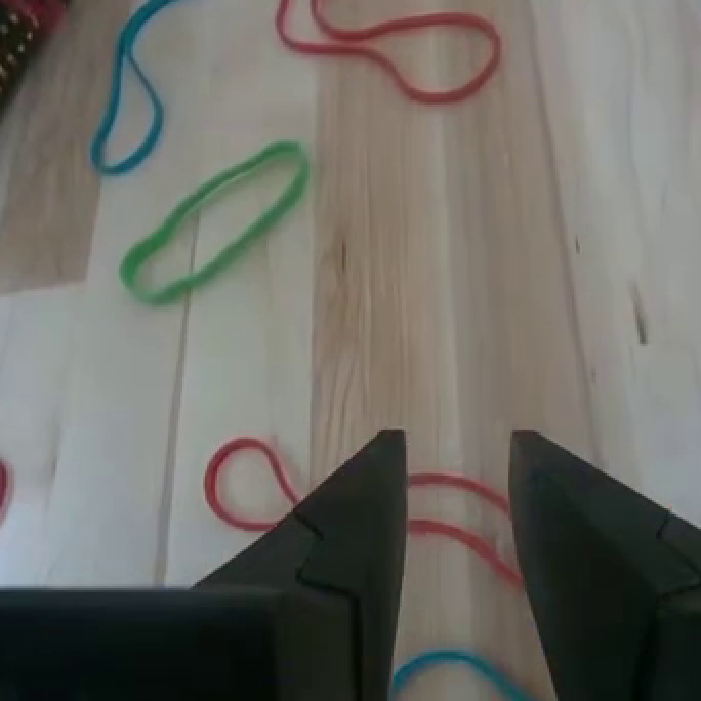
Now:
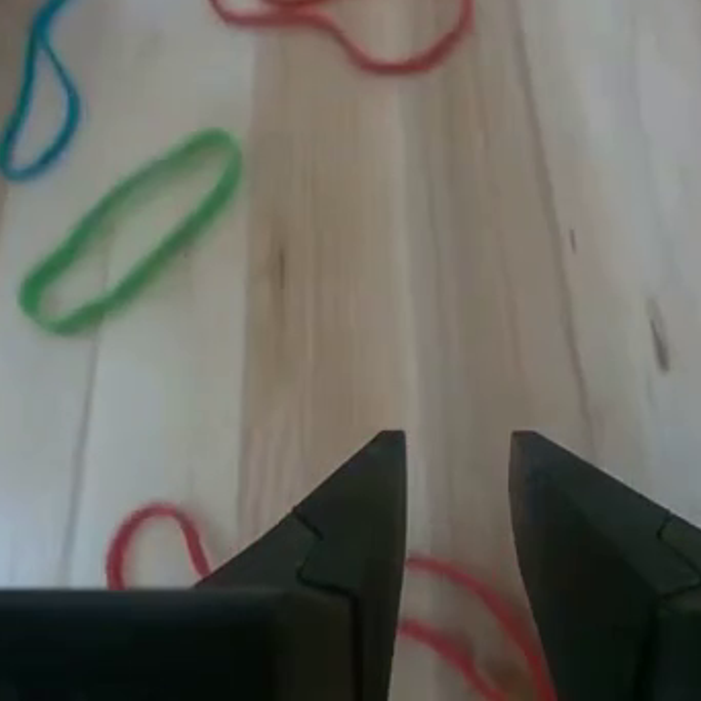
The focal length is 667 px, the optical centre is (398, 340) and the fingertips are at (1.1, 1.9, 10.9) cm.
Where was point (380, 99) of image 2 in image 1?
[424, 123]
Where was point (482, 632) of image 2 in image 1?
[502, 530]
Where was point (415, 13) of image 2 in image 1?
[453, 53]
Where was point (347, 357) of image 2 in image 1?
[398, 329]
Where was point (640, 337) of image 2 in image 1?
[626, 317]
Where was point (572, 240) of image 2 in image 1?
[577, 243]
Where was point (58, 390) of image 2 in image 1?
[154, 350]
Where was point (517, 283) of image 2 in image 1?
[533, 275]
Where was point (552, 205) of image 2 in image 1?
[561, 213]
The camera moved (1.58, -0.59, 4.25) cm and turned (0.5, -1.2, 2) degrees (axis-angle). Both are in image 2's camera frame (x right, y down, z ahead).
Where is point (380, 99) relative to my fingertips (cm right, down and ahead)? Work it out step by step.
Match in image 1: (424, 123)
Lens distortion: small
Without the rotation = (424, 123) rotated by (-0.5, 1.2, -2) degrees = (430, 128)
Disparity in x = 430 - 380 = 50 px
Pixels from centre = 430 - 398 = 32 px
Depth = (focal length * move right - pixels from centre * move ahead) / disparity = (667 * 1.58 - 32 * 4.25) / 50 = (1053.86 - 136) / 50 = 917.86 / 50 = 18.4 cm
Right of the camera = (x - centre x) * depth / focal length = (380 - 398) * 18.4 / 667 = -0.5 cm
Down from the camera = (y - centre y) * depth / focal length = (99 - 340) * 18.4 / 667 = -6.6 cm
Offset = (right, down, depth) - fingertips = (-0.5, -6.6, 18.4) - (1.1, 1.9, 10.9) = (-1.6, -8.5, 7.5) cm
Between the fingers? no
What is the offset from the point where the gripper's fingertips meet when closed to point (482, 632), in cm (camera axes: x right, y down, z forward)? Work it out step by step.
Match in image 1: (502, 530)
Lens distortion: small
Without the rotation = (502, 530) rotated by (-0.5, 1.2, -2) degrees = (523, 533)
Disparity in y = 533 - 632 = -99 px
Pixels from centre = 533 - 340 = 193 px
Depth = (focal length * move down - pixels from centre * move ahead) / disparity = (667 * (-0.59) - 193 * 4.25) / (-99) = (-393.53 - 820.25) / (-99) = -1213.78 / (-99) = 12.3 cm
Right of the camera = (x - centre x) * depth / focal length = (482 - 398) * 12.3 / 667 = 1.5 cm
Down from the camera = (y - centre y) * depth / focal length = (632 - 340) * 12.3 / 667 = 5.4 cm
Offset = (right, down, depth) - fingertips = (1.5, 5.4, 12.3) - (1.1, 1.9, 10.9) = (0.4, 3.5, 1.4) cm
Between the fingers? no
